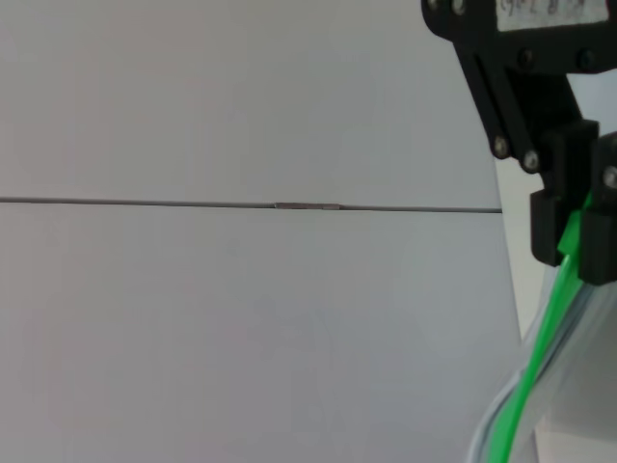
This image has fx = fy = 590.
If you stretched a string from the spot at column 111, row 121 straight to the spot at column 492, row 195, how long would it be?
0.273 m.
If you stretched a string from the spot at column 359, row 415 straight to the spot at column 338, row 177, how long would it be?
0.159 m.
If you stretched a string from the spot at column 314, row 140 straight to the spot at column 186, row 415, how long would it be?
0.203 m.
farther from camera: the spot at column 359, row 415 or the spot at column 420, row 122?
The spot at column 420, row 122.
